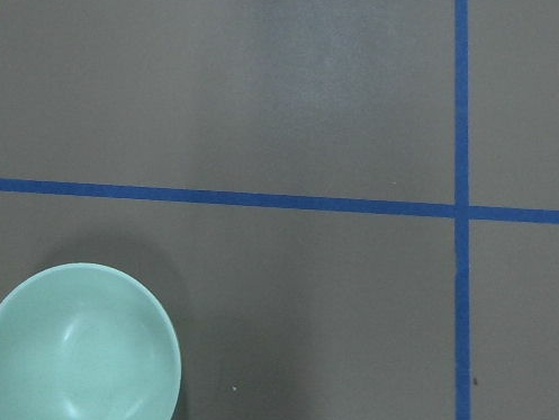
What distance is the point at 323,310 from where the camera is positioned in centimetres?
38.2

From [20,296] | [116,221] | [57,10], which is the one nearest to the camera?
[20,296]

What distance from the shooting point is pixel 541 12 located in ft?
1.342

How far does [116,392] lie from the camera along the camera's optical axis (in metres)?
0.371

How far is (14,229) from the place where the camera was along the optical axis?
0.401 metres

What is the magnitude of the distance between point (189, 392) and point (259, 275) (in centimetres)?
9.7

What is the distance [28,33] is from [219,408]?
13.38 inches

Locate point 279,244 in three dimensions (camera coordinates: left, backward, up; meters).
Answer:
(0.000, -0.390, -0.026)

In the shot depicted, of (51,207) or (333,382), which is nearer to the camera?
(333,382)

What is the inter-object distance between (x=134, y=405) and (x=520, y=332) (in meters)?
0.276

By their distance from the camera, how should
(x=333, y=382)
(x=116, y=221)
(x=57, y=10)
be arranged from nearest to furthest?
(x=333, y=382), (x=116, y=221), (x=57, y=10)

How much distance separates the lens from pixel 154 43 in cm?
41.9

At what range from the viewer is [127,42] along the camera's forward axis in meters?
0.420

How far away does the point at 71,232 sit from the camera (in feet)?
1.307

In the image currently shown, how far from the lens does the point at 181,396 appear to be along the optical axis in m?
0.377

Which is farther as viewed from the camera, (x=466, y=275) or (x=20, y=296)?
(x=466, y=275)

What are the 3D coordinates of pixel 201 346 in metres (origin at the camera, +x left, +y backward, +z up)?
(0.057, -0.382, -0.099)

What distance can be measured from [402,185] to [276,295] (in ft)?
0.411

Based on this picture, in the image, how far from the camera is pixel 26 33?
0.426 metres

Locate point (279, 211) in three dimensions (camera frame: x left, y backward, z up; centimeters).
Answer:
(0.0, -39.4, -0.1)

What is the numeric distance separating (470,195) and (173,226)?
224 millimetres

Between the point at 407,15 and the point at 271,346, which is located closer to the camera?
the point at 271,346

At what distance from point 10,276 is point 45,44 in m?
0.192
